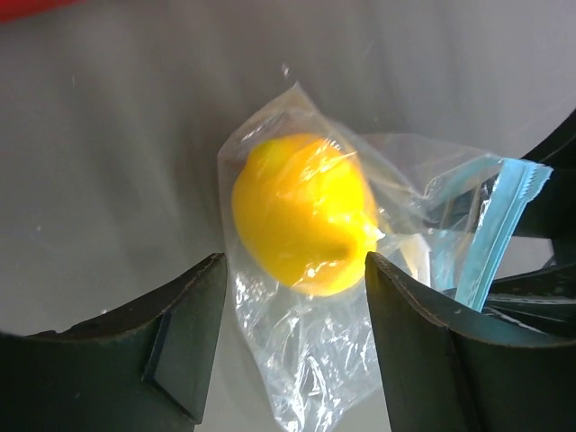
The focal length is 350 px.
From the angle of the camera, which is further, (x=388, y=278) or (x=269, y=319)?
(x=269, y=319)

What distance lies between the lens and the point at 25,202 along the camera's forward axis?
13.8cm

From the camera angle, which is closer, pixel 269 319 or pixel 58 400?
pixel 58 400

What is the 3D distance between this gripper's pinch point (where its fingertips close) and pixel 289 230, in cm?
1.4

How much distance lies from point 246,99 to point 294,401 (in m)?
0.189

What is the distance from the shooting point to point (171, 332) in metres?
0.085

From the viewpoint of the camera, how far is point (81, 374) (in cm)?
5.3

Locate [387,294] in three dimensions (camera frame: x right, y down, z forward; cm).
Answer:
(3.1, 2.5, 11.3)

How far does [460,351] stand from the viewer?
62 millimetres

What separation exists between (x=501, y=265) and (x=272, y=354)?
11.33 inches

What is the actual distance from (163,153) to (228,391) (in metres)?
0.135

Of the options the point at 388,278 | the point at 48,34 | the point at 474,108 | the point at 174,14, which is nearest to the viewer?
the point at 388,278

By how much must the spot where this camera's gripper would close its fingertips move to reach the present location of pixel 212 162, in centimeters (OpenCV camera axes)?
(-4.2, -4.7, 3.1)

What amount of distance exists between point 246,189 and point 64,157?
7.6cm

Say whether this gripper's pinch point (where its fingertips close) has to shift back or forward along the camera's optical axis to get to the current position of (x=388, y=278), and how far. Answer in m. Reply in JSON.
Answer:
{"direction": "back", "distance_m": 0.033}

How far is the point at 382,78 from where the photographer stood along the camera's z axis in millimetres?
246

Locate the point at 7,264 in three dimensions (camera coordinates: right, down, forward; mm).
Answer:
(-111, 19, 136)

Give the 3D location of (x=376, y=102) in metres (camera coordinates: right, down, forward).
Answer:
(0.059, -0.080, 0.244)

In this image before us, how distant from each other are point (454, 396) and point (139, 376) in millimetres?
60

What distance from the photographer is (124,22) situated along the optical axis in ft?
0.498

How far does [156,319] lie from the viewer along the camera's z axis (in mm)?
79

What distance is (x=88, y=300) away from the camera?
15.3cm

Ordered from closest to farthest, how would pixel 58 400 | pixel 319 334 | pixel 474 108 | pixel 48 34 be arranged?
pixel 58 400 < pixel 48 34 < pixel 319 334 < pixel 474 108

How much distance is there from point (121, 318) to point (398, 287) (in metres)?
0.076

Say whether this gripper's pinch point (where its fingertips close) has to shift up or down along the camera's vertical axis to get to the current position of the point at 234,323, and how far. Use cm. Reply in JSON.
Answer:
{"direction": "down", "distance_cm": 4.1}

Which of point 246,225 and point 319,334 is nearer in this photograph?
point 246,225

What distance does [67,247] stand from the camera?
0.147 metres
